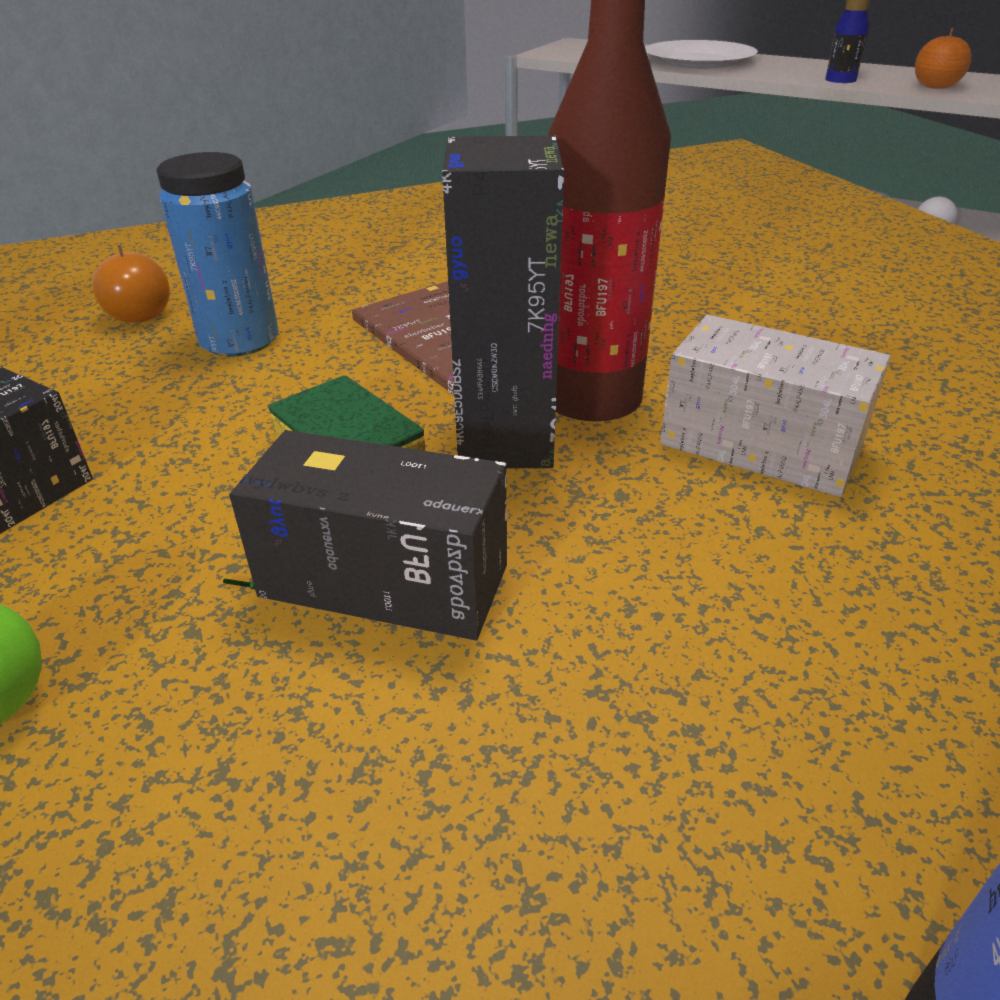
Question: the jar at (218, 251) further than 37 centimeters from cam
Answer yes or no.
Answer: Yes

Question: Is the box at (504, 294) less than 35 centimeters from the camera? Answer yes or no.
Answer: No

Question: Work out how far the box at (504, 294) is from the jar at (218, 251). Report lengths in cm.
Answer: 26.9 centimeters

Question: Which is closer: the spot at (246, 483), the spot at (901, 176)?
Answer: The spot at (246, 483)

